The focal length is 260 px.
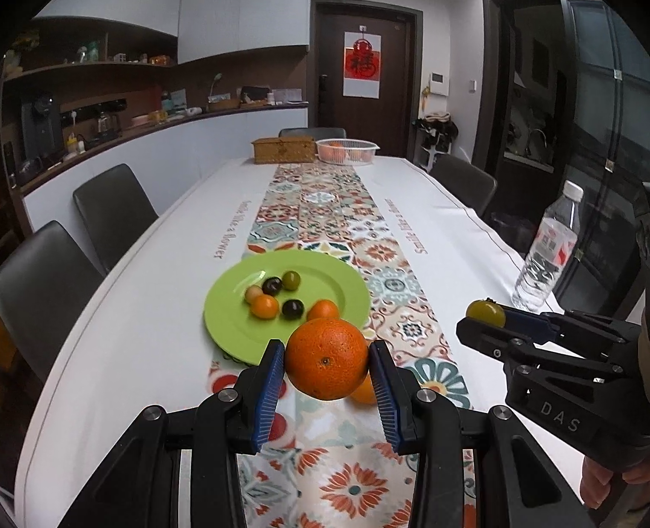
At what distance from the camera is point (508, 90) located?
1233 mm

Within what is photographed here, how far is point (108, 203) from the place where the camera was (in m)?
0.76

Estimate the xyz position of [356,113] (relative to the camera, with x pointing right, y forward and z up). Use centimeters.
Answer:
(29.2, 214.1, 140.2)

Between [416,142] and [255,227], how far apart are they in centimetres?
214.6

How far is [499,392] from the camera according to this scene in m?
0.23

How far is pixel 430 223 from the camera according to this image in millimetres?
581

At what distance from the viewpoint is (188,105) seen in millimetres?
1760

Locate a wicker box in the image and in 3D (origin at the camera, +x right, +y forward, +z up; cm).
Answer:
(283, 149), at (-17.0, 99.2, 47.0)

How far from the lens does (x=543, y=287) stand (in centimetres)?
29.8

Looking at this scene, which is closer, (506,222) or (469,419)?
(469,419)

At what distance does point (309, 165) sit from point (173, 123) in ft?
3.84

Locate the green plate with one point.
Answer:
(240,331)

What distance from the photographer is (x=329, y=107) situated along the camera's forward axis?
2.10 meters

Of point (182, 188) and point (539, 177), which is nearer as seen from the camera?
point (182, 188)

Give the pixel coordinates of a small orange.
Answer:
(366, 391)

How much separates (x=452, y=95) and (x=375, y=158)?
4.909 feet

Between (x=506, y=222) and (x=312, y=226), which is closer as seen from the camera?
(x=312, y=226)

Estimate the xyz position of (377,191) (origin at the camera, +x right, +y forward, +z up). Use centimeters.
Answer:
(15.2, 74.3, 21.4)

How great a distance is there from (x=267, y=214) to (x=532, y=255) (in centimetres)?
54.1

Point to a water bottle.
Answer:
[547, 255]

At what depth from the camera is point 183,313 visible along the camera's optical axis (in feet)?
1.09
